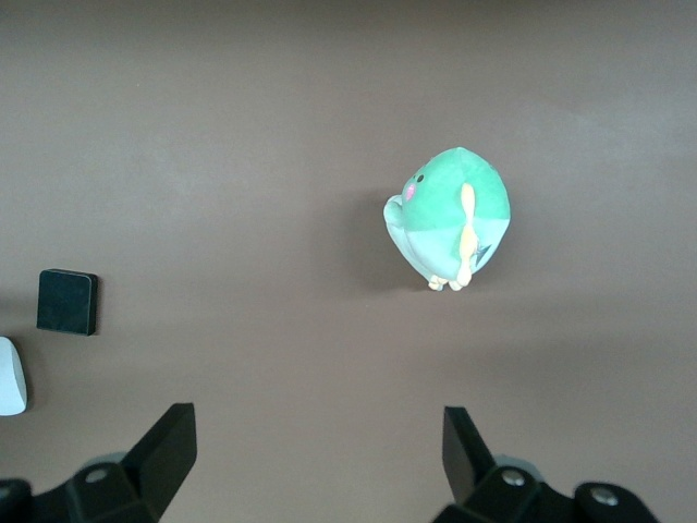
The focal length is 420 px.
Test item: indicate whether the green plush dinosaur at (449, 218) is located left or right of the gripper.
right
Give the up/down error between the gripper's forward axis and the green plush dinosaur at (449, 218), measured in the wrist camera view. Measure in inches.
up by 2.9
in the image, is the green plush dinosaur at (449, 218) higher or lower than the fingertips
higher
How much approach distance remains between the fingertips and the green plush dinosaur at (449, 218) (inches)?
9.1
